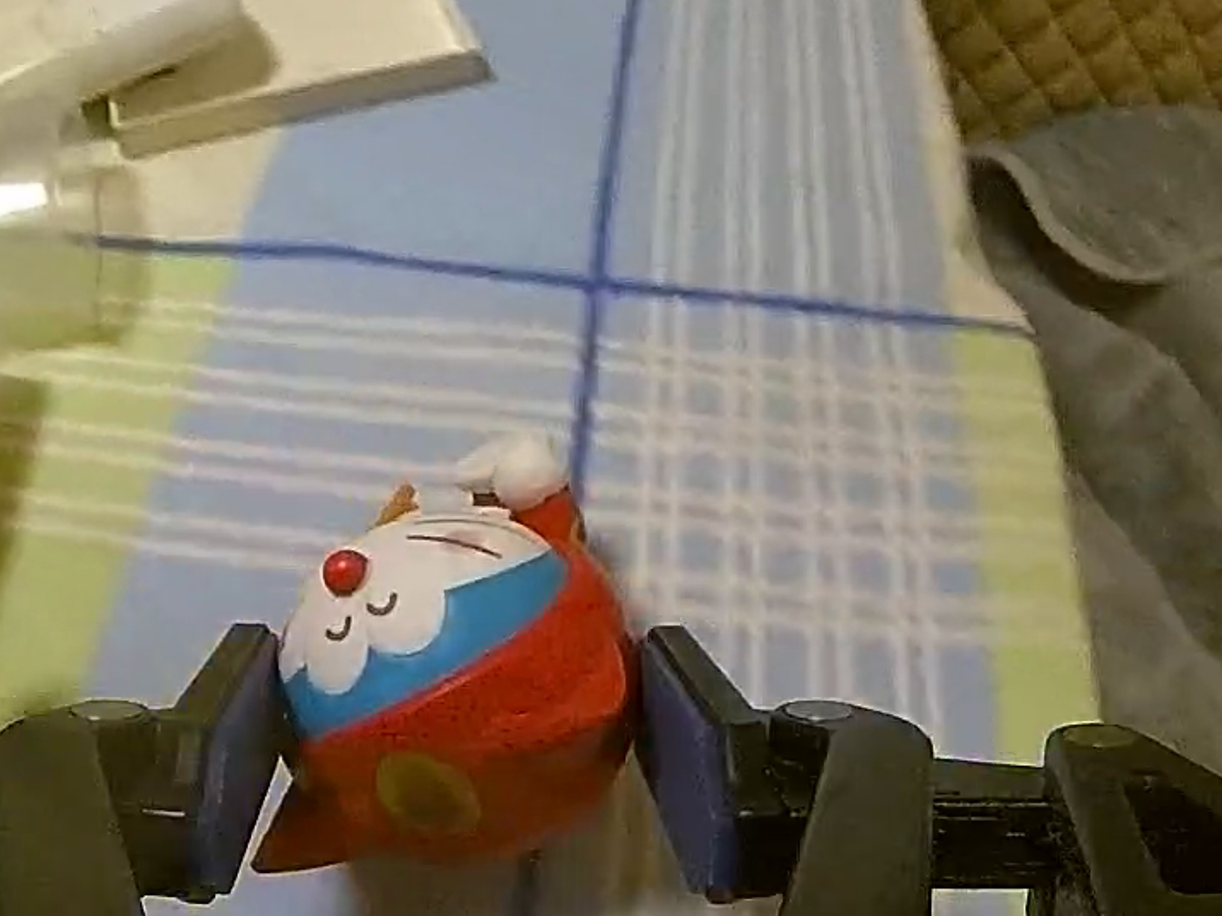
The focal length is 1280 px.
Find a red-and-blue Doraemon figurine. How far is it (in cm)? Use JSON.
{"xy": [464, 706], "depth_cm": 11.5}
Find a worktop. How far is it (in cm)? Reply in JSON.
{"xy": [805, 125], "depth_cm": 29.1}
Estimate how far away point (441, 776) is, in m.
0.115
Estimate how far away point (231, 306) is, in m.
0.258
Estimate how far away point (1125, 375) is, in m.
0.530
